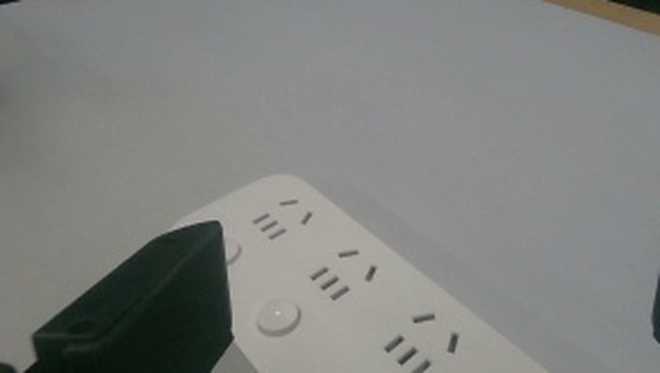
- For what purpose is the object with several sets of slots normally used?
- It is normally used to supply electricity to several plugged-in devices at once.
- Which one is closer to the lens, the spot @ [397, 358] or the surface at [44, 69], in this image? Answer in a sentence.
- Of the spot @ [397, 358] and the surface at [44, 69], the shallower in depth is the spot @ [397, 358].
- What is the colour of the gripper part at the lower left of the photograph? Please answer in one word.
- Black
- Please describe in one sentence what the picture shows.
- The picture shows a white power strip with several sockets and round buttons lying on a pale surface, with a dark gripper part in the lower left.
